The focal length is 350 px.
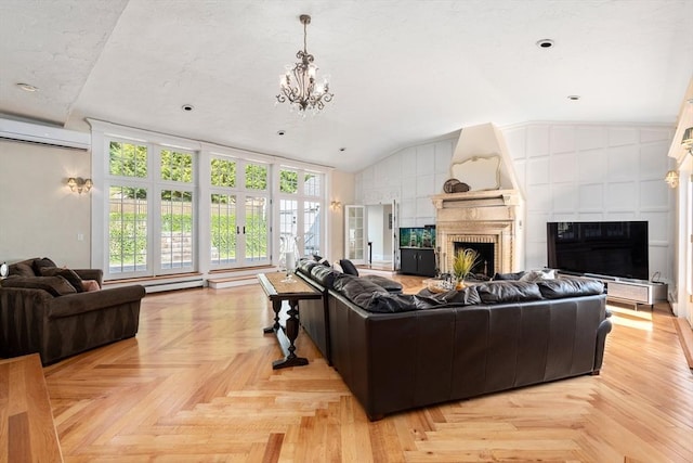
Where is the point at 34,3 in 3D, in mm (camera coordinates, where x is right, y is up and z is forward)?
(-2349, 1710, 2600)

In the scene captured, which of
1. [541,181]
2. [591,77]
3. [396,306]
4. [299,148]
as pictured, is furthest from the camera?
[299,148]

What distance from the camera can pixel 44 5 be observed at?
2.63 metres

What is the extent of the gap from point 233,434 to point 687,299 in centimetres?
564

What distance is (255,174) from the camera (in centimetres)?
830

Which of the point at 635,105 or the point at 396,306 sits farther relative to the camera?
the point at 635,105

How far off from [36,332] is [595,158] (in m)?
8.08

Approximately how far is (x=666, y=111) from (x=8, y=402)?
7.85 metres

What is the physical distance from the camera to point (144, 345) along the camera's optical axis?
3645mm

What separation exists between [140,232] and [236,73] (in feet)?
11.9

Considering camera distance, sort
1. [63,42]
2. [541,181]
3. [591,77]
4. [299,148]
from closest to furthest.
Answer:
[63,42] < [591,77] < [541,181] < [299,148]

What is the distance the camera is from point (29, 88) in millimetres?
4121

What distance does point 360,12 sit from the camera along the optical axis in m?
3.56

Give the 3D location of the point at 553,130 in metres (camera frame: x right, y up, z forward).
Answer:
(3.91, 1.90, 6.52)

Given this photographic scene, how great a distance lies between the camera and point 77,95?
4438 millimetres

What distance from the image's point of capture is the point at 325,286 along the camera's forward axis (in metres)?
3.08

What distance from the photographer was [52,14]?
274 centimetres

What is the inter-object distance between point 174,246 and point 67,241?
174 cm

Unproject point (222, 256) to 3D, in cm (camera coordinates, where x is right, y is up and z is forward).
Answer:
(-277, -56, 773)

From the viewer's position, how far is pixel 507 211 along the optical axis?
6.77 m

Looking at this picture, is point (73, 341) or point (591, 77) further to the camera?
point (591, 77)

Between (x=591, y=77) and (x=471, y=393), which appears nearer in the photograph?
(x=471, y=393)

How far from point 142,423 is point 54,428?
478 mm
